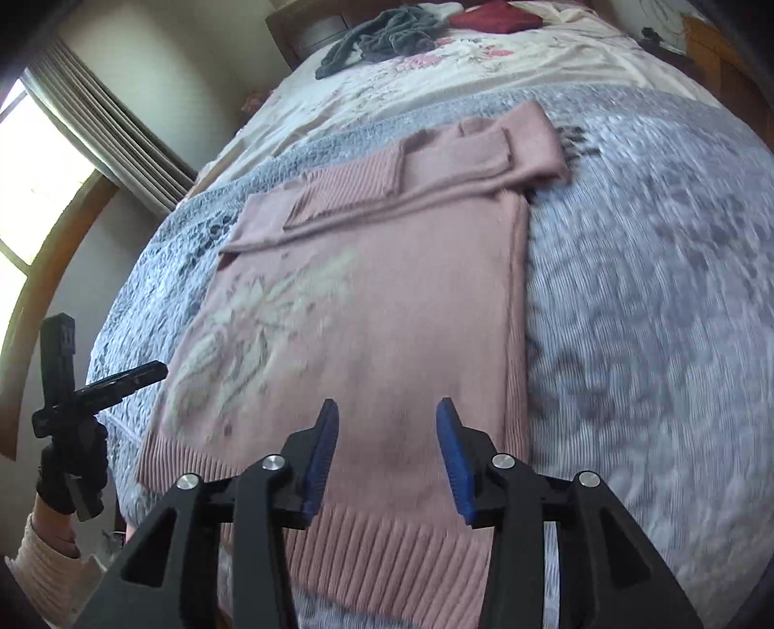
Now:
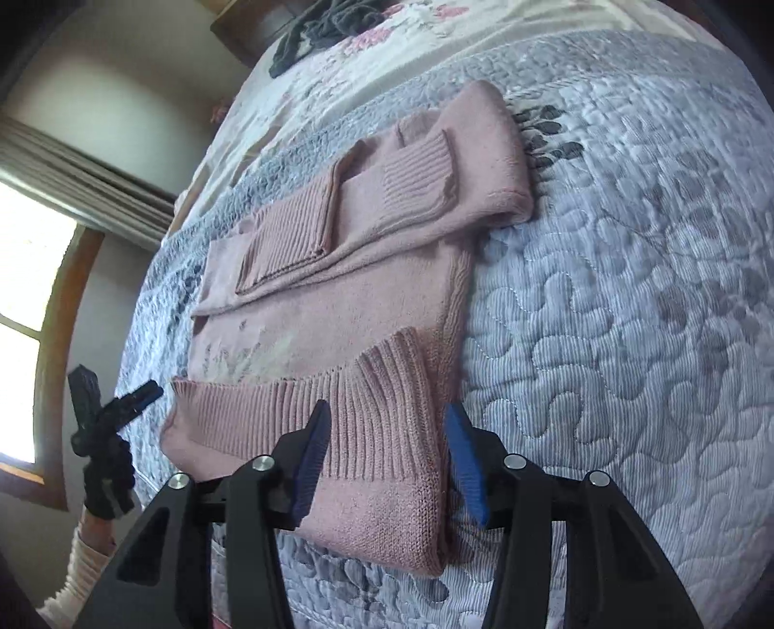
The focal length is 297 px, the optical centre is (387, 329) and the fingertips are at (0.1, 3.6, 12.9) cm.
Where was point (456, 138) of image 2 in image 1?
[511, 134]
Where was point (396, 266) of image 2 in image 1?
[464, 205]
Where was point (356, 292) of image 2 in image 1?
[423, 222]
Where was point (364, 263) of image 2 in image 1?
[435, 202]
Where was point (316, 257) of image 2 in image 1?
[384, 198]
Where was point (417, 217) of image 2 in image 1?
[482, 175]
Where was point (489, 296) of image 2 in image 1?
[543, 219]
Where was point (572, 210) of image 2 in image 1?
[594, 181]
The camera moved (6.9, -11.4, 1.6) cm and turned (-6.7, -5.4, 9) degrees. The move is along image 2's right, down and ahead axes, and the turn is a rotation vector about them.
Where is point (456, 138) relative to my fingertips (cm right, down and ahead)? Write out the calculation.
Same point in image 1: (511, 134)
Lens distortion: too large to triangulate
Depth ≈ 20.8 cm
Right of the camera ≈ 5.8 cm
Down from the camera ≈ -16.0 cm
From the fingertips = (right, down, depth) − fingertips = (5.8, -16.0, 20.8) − (0.1, 3.6, 12.9) = (5.7, -19.6, 7.9) cm
Between the fingers? no
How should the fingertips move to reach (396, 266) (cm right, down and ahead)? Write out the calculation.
Same point in image 1: (464, 205)
Lens distortion: too large to triangulate
Depth ≈ 22.4 cm
Right of the camera = (x − centre x) × depth / focal length = (396 − 387) × 22.4 / 297 = 0.7 cm
Down from the camera = (y − centre y) × depth / focal length = (266 − 329) × 22.4 / 297 = -4.8 cm
From the fingertips = (right, down, depth) − fingertips = (0.7, -4.8, 22.4) − (0.1, 3.6, 12.9) = (0.6, -8.4, 9.5) cm
Between the fingers? no
